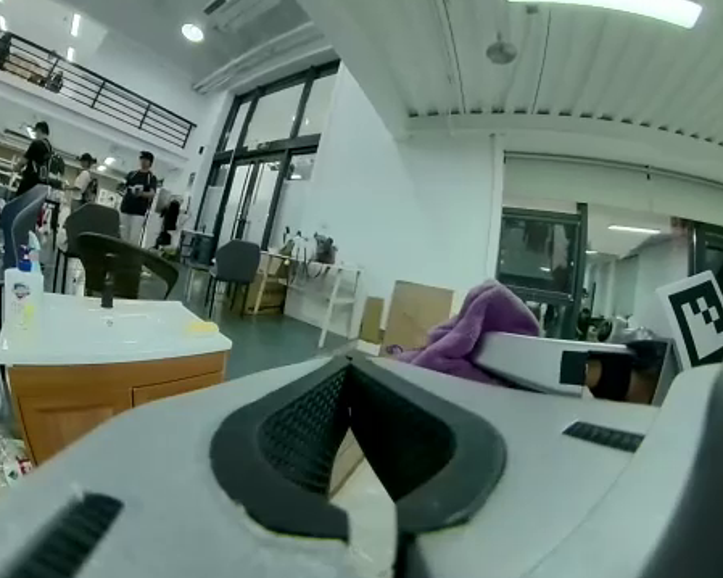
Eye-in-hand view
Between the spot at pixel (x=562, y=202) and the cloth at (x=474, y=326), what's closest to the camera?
The cloth at (x=474, y=326).
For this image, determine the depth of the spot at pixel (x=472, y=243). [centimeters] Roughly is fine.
233 cm.
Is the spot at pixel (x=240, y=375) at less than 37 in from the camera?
No.
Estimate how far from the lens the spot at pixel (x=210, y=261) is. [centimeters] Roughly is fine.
438 cm.
